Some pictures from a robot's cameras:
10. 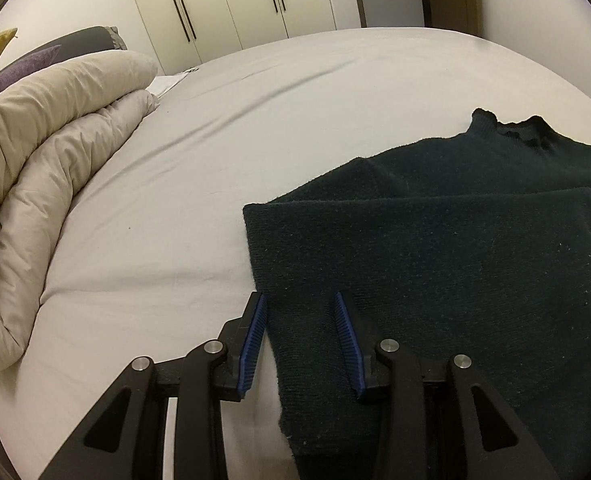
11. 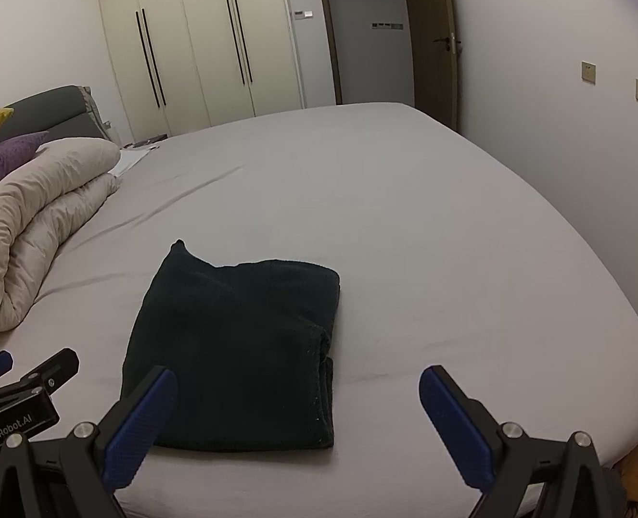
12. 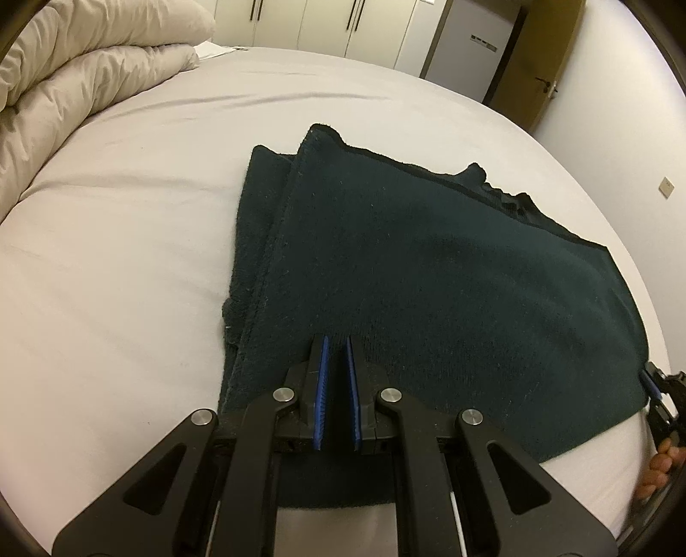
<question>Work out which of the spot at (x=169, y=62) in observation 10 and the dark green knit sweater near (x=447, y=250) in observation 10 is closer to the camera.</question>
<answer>dark green knit sweater near (x=447, y=250) in observation 10</answer>
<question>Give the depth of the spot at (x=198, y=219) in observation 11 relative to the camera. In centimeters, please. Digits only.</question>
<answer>59.1</answer>
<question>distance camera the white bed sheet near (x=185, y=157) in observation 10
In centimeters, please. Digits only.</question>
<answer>25.2</answer>
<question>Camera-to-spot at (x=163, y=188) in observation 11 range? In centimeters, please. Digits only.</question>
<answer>81.2</answer>
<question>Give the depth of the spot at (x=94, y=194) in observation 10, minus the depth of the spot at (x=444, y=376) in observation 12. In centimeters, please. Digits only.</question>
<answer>16.1</answer>
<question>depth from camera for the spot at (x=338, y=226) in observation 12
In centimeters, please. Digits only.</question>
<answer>18.1</answer>
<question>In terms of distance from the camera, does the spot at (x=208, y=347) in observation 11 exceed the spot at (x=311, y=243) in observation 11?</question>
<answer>no</answer>
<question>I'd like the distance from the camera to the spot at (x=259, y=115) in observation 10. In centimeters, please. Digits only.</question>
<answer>27.4</answer>
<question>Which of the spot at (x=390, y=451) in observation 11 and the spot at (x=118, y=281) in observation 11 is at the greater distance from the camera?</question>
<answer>spot at (x=118, y=281) in observation 11</answer>
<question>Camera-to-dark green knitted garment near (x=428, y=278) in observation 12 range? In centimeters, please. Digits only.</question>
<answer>16.4</answer>
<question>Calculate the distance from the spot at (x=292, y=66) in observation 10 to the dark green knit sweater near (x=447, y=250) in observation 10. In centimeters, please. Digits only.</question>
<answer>49.7</answer>
